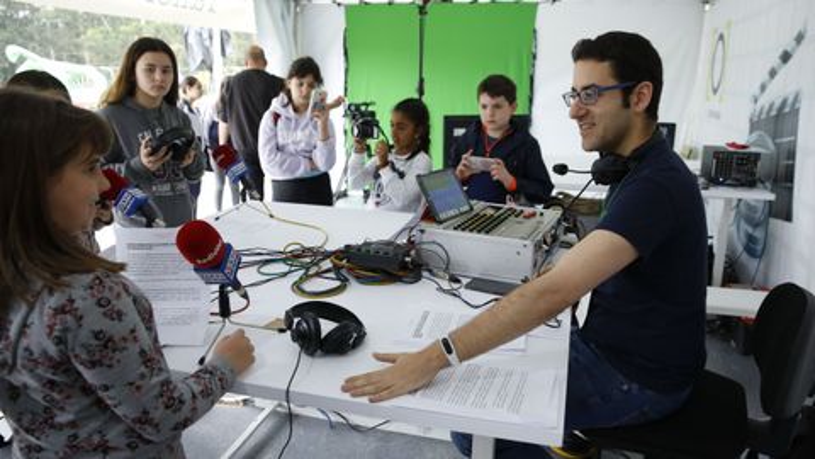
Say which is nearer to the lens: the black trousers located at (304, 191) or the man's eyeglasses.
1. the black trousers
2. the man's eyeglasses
2.
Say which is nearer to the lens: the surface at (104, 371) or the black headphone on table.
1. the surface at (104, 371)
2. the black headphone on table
1.
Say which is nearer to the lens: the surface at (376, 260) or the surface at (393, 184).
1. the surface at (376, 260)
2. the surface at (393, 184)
1.
